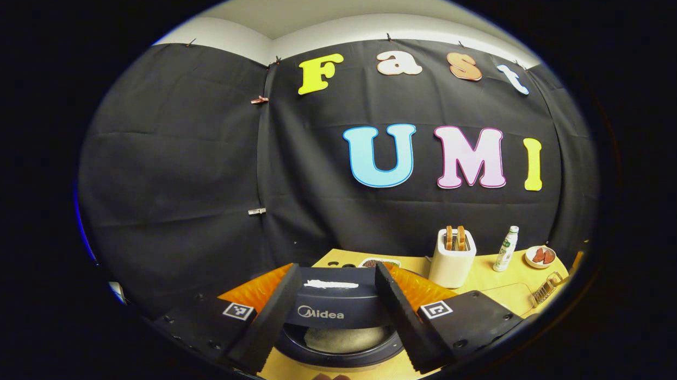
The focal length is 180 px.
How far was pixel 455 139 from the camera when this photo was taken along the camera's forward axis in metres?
0.604

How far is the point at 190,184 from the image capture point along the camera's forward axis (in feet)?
1.791

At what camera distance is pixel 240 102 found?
0.762 metres

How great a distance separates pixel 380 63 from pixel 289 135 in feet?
2.240

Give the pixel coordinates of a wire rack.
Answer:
(546, 289)

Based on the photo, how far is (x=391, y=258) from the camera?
2.338ft

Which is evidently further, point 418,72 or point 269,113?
point 269,113

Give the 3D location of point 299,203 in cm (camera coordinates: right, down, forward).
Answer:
(-20.8, 8.4, 90.4)

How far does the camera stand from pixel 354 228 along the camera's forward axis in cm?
81.5

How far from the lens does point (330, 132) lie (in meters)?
0.805

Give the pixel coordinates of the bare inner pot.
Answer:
[345, 339]

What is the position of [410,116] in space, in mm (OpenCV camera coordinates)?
(327, -375, 672)

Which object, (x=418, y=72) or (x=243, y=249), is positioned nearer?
(x=418, y=72)

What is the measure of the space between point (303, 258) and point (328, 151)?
2.326 ft

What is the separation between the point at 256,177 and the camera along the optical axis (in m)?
0.913

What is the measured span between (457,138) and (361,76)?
587mm

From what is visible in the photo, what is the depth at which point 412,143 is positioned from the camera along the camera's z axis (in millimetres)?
685

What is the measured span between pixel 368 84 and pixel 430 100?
12.41 inches

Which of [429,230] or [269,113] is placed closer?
[429,230]

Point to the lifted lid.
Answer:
(336, 305)
